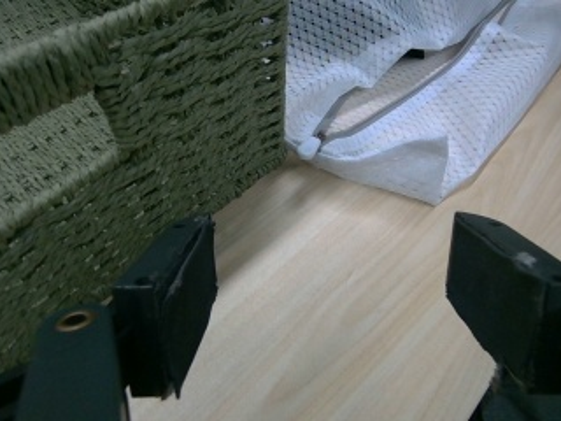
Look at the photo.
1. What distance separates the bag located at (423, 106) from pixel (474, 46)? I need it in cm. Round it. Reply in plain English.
The actual distance between the bag located at (423, 106) and pixel (474, 46) is close to 8 centimeters.
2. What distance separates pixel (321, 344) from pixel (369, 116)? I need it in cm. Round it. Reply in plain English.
The actual distance between pixel (321, 344) and pixel (369, 116) is close to 16 centimeters.
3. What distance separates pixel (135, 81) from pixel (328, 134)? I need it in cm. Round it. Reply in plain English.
The actual distance between pixel (135, 81) and pixel (328, 134) is close to 14 centimeters.
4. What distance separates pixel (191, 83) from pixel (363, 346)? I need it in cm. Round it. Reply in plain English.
The actual distance between pixel (191, 83) and pixel (363, 346) is close to 14 centimeters.
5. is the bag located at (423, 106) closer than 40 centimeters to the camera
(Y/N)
Y
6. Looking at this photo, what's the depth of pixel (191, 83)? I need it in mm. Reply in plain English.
Along the camera's viewing axis, pixel (191, 83) is 148 millimeters out.
